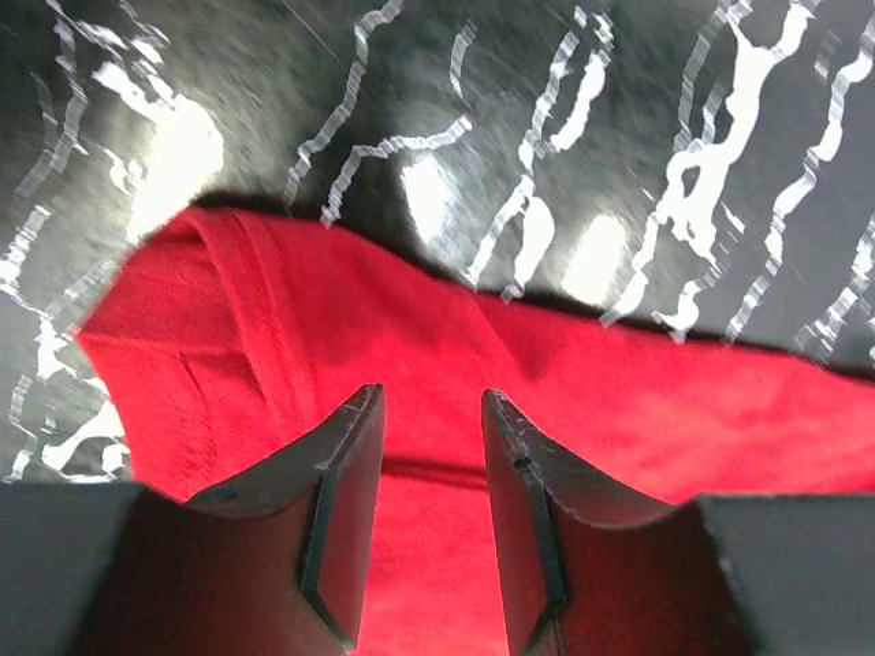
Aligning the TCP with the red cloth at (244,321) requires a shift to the left.
